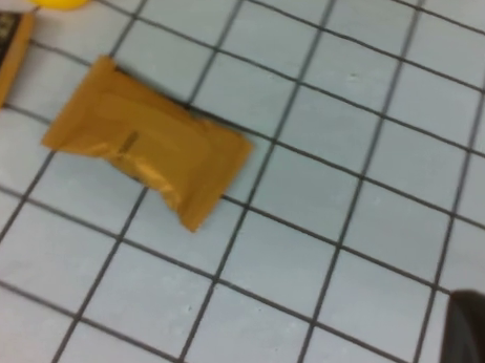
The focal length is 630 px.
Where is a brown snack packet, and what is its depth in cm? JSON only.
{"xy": [116, 121], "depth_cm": 30.0}
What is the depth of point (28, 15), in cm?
32.8
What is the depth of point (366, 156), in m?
0.33
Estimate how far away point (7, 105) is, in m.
0.32
